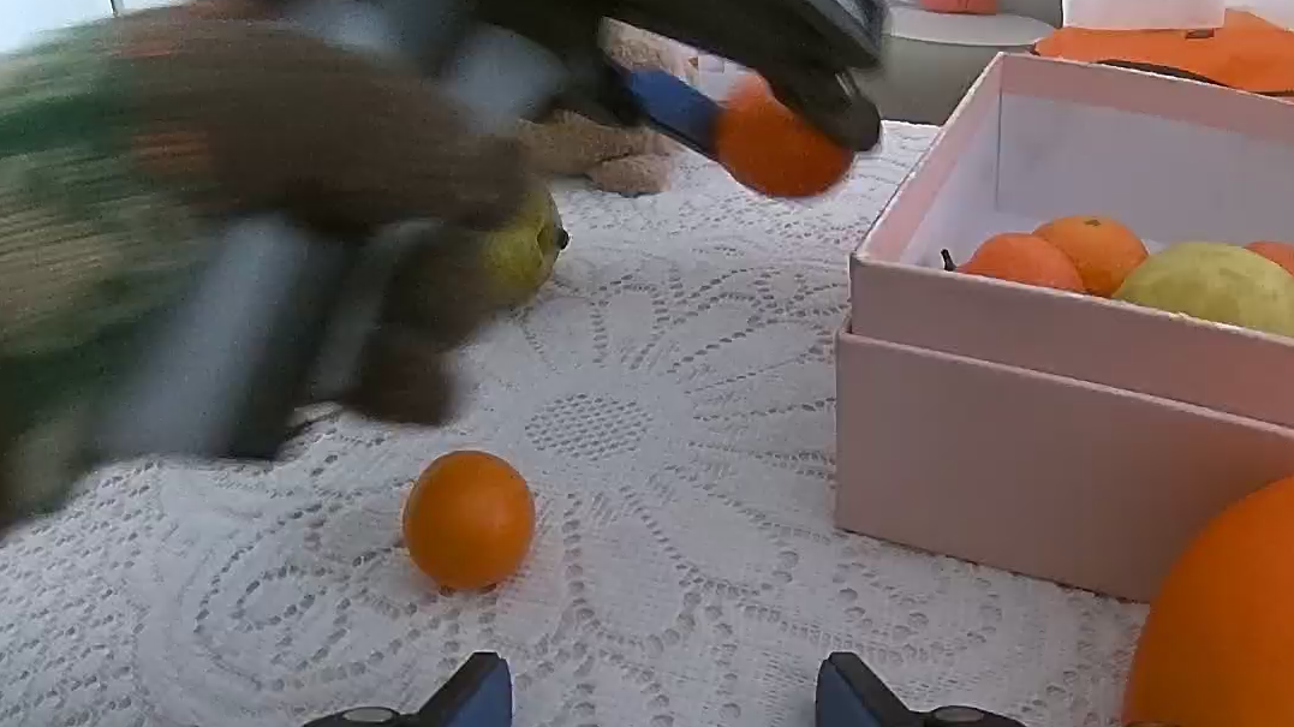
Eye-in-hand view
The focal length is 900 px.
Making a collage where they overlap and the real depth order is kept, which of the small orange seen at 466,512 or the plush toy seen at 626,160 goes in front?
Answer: the small orange
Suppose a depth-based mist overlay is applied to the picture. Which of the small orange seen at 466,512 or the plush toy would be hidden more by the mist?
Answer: the plush toy
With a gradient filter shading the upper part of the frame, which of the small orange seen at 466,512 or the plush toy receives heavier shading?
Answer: the plush toy
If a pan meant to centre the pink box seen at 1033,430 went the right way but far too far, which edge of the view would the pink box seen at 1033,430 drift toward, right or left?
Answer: left
